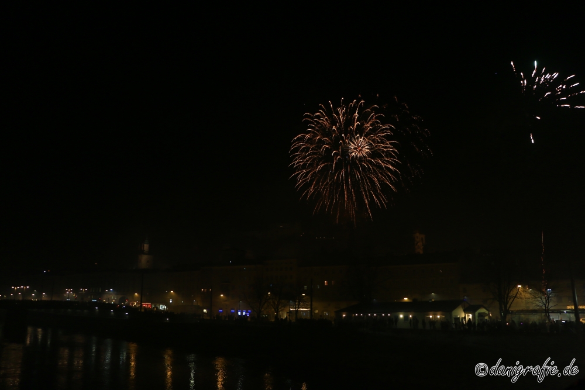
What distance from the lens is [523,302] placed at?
61.2 m

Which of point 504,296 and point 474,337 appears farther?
point 504,296

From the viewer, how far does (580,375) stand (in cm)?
2228

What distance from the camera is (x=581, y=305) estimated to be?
58281 millimetres

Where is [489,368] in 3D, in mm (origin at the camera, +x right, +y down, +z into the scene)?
(11016, 9690, 26312)

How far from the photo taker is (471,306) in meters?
50.2

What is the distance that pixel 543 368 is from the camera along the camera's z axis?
24.5m

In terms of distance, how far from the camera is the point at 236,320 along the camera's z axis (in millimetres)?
58094

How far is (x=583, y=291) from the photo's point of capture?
192 ft

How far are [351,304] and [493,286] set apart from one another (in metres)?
25.7

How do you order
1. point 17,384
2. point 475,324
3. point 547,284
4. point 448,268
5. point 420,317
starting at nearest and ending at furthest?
point 17,384
point 475,324
point 420,317
point 547,284
point 448,268

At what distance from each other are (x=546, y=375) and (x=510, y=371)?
1.89 meters

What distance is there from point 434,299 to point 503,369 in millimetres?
47423

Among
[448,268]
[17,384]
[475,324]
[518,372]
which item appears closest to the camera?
[518,372]

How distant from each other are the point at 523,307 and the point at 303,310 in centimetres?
3385

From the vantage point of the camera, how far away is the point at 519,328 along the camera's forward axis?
36750 millimetres

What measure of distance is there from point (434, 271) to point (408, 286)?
5.48 metres

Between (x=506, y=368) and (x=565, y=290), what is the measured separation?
42.6m

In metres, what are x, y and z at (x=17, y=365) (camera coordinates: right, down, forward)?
(-23.54, 14.61, 40.22)

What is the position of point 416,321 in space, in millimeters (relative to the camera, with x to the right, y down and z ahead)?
(11792, 12043, 44812)

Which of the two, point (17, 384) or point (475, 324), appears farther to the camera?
point (475, 324)

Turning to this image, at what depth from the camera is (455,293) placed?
2849 inches

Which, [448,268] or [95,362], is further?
[448,268]
